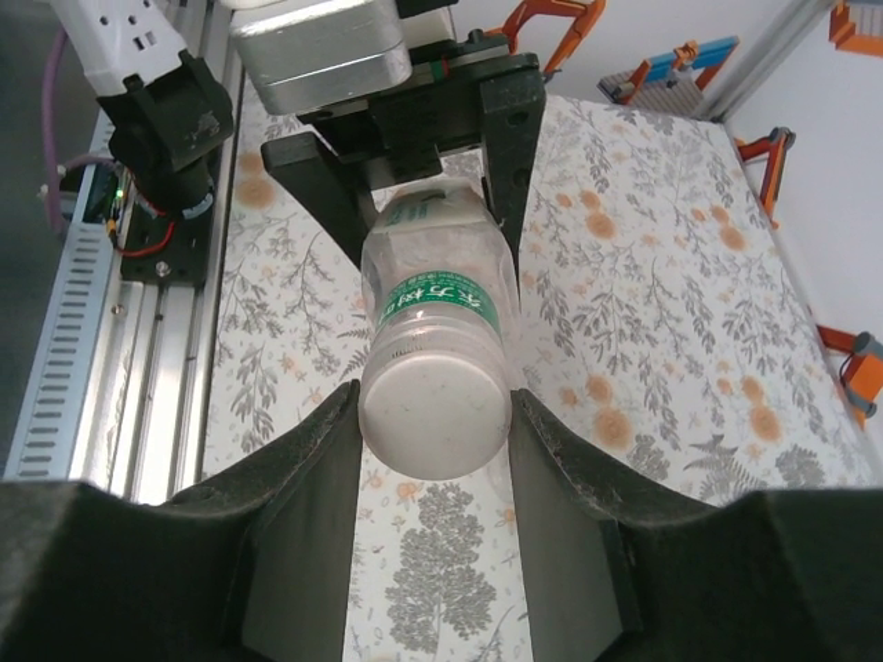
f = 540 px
| the labelled bottle along-axis offset from the jaw tips (cm) | 3 |
